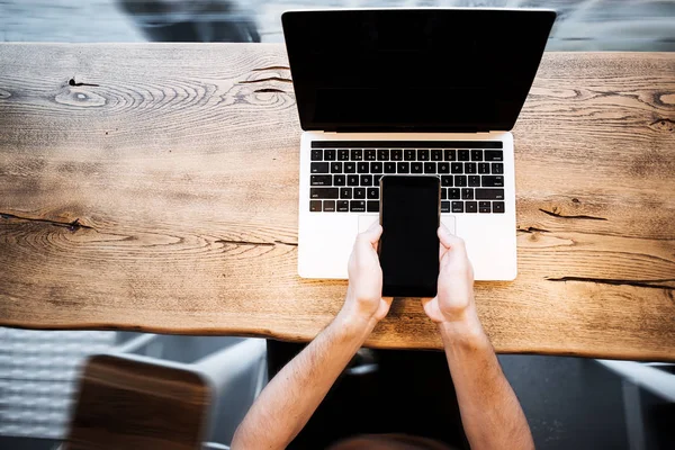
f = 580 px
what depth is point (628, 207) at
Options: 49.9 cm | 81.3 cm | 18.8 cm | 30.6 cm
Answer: 81.3 cm
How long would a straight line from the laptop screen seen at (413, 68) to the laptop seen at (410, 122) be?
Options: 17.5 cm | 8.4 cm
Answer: 8.4 cm
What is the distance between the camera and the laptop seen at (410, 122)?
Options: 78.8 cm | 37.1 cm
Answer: 78.8 cm
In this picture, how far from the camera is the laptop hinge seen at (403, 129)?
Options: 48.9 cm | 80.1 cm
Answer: 80.1 cm
